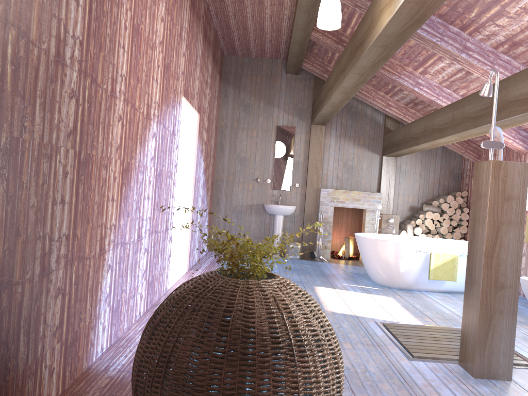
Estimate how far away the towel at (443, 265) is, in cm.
581.0
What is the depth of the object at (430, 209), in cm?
816.9
